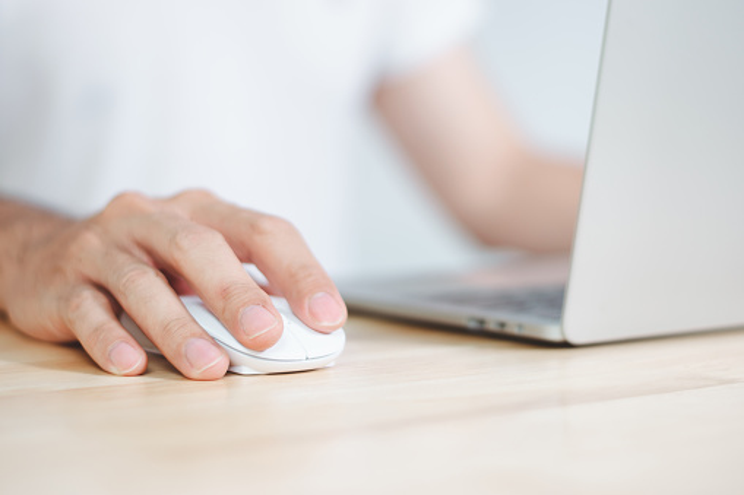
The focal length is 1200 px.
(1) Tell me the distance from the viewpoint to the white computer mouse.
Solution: approximately 534 mm
